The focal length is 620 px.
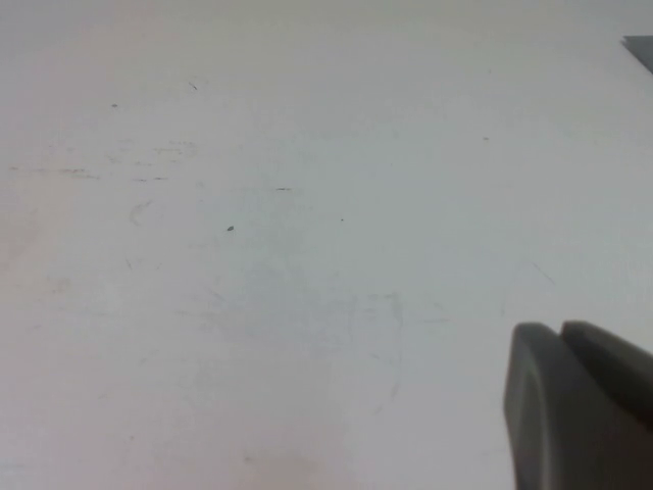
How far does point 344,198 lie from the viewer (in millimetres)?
392

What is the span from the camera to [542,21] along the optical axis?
0.60m

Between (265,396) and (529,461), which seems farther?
(265,396)

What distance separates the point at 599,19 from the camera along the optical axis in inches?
23.97

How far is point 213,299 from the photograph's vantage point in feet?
1.07

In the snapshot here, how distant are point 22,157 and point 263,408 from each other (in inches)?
10.55

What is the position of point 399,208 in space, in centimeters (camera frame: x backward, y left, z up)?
(-38.4, -4.7, 3.1)

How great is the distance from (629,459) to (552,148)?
15.87 inches

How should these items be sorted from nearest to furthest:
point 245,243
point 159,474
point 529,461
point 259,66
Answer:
point 529,461
point 159,474
point 245,243
point 259,66

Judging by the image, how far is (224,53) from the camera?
550 mm

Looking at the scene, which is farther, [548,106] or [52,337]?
[548,106]

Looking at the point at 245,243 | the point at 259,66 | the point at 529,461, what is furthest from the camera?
the point at 259,66

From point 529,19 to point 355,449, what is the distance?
504mm

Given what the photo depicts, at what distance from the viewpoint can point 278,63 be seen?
53.7cm

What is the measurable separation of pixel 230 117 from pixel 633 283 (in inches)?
11.64

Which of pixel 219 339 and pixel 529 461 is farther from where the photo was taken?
pixel 219 339

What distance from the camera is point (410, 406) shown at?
0.28 metres

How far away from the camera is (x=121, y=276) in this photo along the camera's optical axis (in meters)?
0.34

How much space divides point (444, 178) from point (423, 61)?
17.6 centimetres

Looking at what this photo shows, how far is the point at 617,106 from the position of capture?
479 millimetres

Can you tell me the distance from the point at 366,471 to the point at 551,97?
0.36 meters

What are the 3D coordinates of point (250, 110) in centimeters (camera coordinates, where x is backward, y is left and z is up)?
(-47.5, 5.7, 11.3)

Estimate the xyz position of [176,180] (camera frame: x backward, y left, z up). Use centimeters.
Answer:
(-40.6, 9.7, 5.1)
